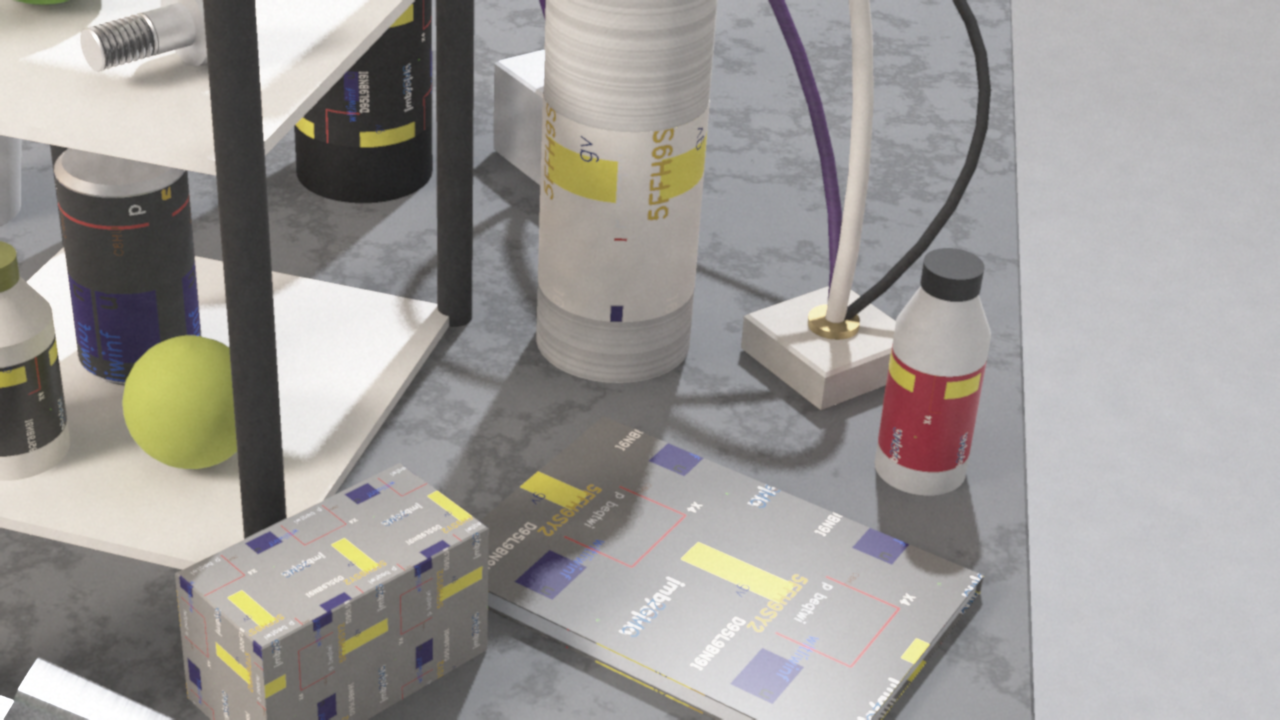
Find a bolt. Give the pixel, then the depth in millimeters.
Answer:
(148,36), 841 millimeters

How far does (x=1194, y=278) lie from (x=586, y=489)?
2.22 m

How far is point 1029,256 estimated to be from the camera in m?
3.04

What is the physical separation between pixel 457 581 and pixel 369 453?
6.97 inches

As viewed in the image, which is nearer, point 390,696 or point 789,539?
point 390,696

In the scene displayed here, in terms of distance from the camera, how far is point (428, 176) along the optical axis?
1.25 metres

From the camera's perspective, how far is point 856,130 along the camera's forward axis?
1047mm

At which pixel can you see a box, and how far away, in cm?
[337,606], 80.5 cm

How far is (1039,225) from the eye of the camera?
312.2 centimetres

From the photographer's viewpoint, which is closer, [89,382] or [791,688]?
[791,688]

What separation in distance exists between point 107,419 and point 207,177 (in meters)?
0.28

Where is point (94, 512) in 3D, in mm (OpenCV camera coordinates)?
(-266, 74, 951)

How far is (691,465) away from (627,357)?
0.10m

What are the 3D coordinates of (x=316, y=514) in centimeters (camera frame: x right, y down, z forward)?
(-14.2, 6.8, 85.4)

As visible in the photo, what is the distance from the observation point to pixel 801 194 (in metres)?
1.27

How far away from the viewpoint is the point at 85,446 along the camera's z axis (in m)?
0.99

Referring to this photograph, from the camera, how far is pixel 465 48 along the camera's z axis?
102.3 cm

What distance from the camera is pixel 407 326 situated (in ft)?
3.62

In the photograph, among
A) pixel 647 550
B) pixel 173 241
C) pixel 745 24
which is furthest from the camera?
pixel 745 24
